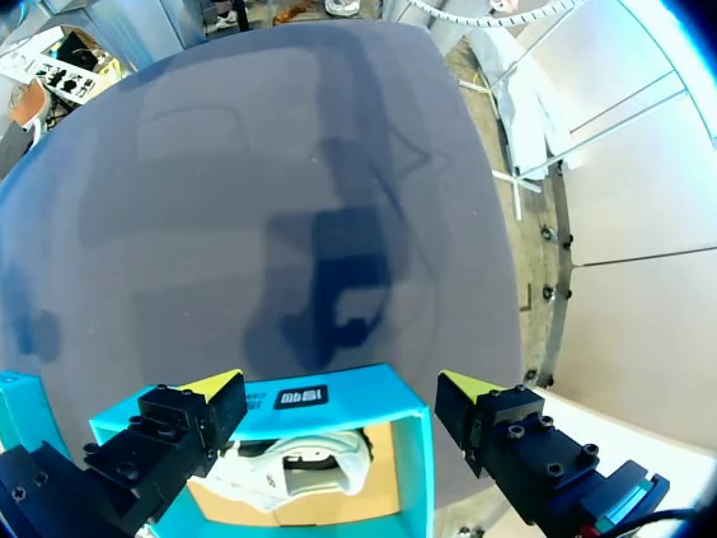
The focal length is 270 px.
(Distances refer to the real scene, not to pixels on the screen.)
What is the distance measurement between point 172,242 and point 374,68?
17.22 inches

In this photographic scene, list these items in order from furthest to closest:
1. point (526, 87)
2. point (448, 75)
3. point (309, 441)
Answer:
1. point (526, 87)
2. point (448, 75)
3. point (309, 441)

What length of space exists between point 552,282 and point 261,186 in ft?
5.23

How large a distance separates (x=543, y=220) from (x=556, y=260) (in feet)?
0.81

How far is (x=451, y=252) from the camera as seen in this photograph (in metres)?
0.37

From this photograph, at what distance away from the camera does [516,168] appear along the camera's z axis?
1.28 metres

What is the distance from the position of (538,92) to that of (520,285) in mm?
1149

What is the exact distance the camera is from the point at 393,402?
0.717 feet

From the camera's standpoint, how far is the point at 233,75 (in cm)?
34.2

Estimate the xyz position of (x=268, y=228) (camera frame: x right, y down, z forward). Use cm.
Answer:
(-11.6, -5.3, 33.3)

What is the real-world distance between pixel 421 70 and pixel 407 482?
0.67 meters

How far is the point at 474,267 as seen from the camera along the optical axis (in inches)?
14.58

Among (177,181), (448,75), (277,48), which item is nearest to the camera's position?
(177,181)

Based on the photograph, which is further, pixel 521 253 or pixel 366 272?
pixel 521 253

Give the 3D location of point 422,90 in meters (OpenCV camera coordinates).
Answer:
(0.117, -0.311, 0.387)

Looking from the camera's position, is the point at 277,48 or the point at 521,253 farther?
the point at 521,253

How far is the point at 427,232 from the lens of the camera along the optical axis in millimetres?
364

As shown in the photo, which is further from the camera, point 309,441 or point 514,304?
point 514,304

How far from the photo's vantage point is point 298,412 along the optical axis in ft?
0.72

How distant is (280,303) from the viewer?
0.33 m

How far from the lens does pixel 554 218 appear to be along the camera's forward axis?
4.371ft

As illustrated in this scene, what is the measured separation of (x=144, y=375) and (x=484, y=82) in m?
2.09

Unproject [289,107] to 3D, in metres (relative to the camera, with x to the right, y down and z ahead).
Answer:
(-0.103, -0.250, 0.351)
